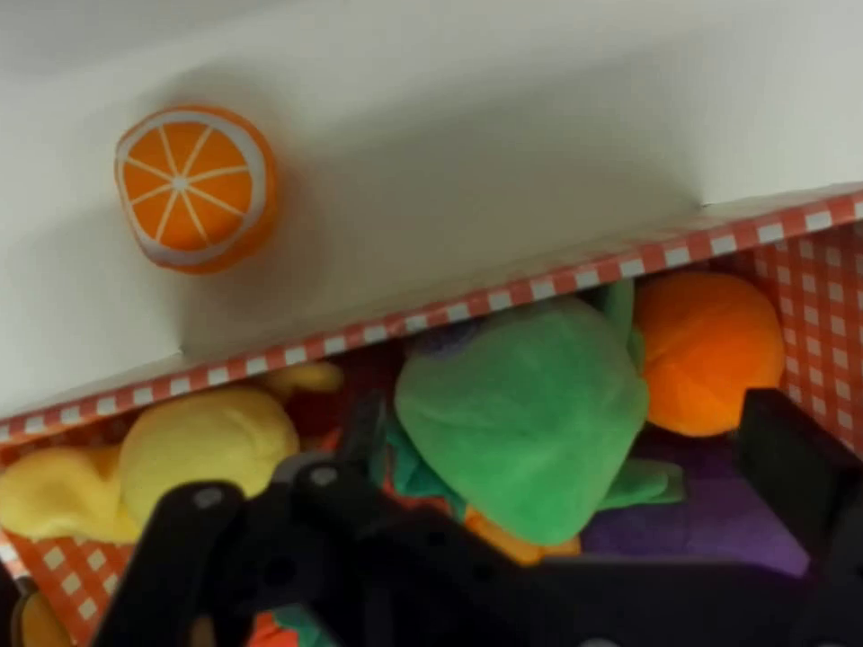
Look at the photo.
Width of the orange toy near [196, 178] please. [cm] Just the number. 5.0
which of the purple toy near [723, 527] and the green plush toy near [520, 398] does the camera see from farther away purple toy
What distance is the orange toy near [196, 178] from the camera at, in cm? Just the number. 20.6
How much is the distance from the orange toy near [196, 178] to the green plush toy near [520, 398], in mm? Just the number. 122
